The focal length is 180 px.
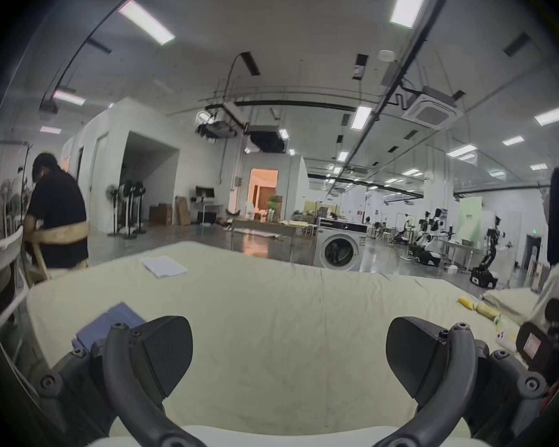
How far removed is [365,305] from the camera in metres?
0.63

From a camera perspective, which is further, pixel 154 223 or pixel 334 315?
pixel 154 223

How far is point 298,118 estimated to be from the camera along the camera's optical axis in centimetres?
763.2

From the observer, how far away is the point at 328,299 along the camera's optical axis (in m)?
0.67

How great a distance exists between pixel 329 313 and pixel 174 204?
5.61 metres

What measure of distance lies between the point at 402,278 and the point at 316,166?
839.1cm

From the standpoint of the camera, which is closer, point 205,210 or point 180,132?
point 180,132

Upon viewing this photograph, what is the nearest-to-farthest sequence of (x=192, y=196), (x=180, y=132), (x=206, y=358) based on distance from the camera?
(x=206, y=358), (x=180, y=132), (x=192, y=196)

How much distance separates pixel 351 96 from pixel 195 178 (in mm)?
6144

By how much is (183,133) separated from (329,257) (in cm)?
547.3

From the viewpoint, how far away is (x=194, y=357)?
30.1cm

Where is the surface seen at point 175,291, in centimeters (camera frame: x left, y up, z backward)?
(36.9, -23.5, -55.2)

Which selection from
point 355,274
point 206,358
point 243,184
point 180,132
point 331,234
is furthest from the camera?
point 243,184

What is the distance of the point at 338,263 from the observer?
219.2 centimetres

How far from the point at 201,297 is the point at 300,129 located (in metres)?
9.54

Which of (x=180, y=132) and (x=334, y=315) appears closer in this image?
(x=334, y=315)

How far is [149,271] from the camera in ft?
2.09

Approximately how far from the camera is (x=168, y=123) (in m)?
4.07

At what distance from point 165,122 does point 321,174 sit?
696.2 centimetres

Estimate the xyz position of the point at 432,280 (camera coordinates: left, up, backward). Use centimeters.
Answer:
(-105.9, -39.2, -92.5)

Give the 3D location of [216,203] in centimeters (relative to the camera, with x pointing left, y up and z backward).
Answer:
(242.7, 76.3, -674.4)

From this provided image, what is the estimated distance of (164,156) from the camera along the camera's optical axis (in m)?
4.88

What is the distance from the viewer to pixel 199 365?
283 mm
